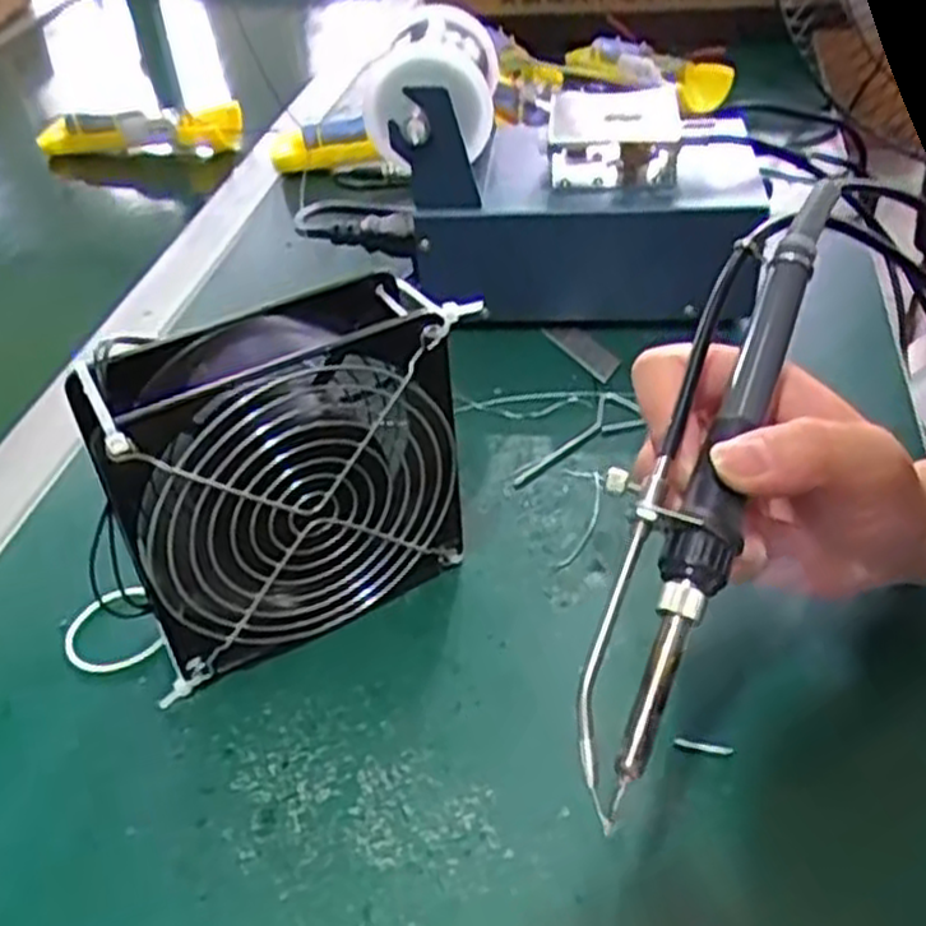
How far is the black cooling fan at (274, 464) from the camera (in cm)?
34.1
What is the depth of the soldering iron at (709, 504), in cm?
27.7
